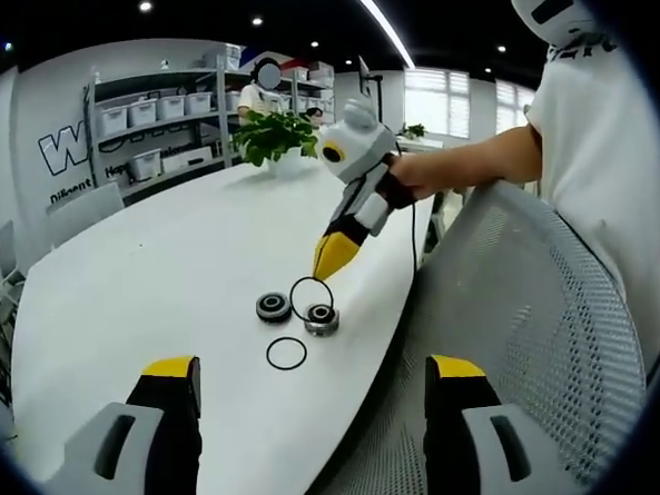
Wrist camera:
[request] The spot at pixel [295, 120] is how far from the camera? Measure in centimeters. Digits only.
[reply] 84.3
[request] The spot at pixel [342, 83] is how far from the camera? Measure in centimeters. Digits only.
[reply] 496.7
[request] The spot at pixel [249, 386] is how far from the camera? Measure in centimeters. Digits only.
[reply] 19.5
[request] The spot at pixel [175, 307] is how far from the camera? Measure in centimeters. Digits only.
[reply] 28.5
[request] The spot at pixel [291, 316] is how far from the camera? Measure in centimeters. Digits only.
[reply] 28.3
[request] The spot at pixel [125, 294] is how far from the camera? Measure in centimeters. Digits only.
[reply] 29.7
